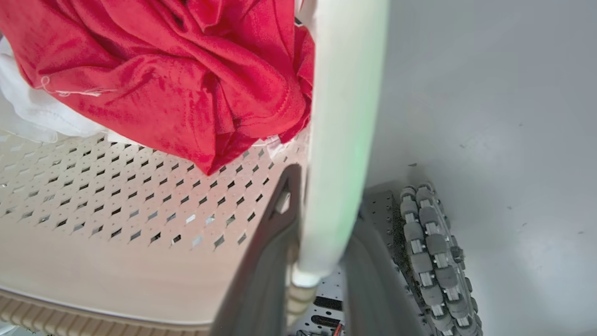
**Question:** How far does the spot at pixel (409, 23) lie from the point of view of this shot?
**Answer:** 0.365 metres

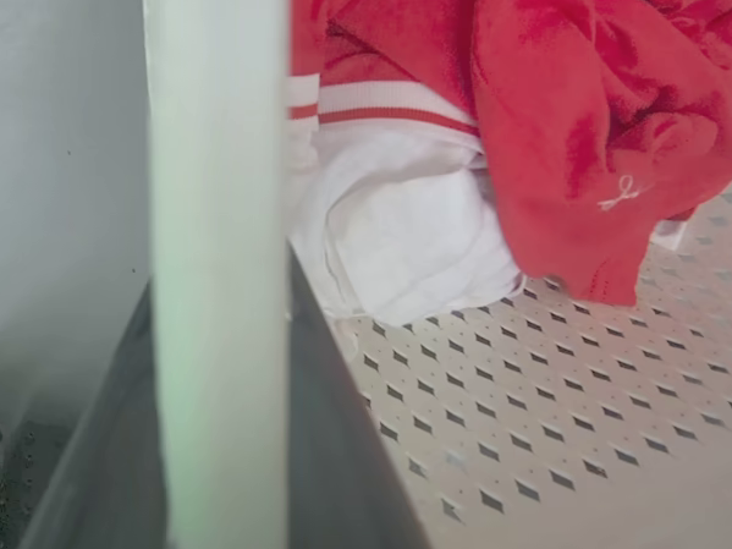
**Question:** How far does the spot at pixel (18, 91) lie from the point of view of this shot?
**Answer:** 0.358 metres

